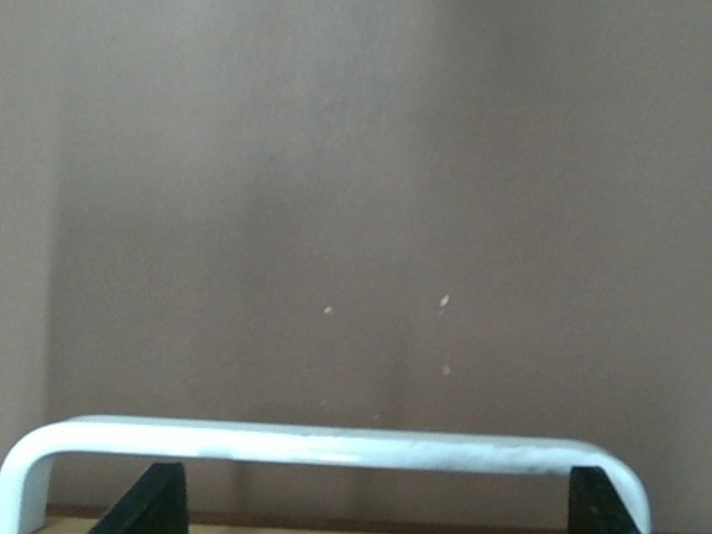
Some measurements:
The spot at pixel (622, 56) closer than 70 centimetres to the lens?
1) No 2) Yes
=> 2
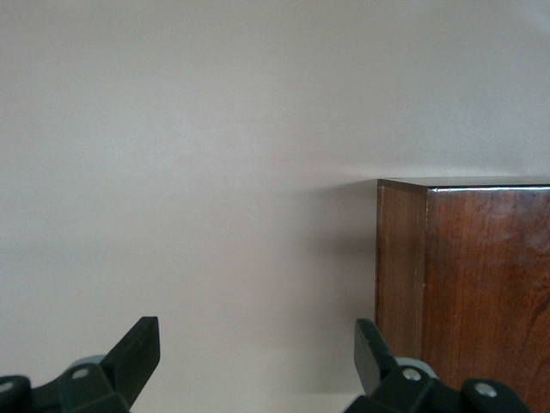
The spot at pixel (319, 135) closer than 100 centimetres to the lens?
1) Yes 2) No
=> 1
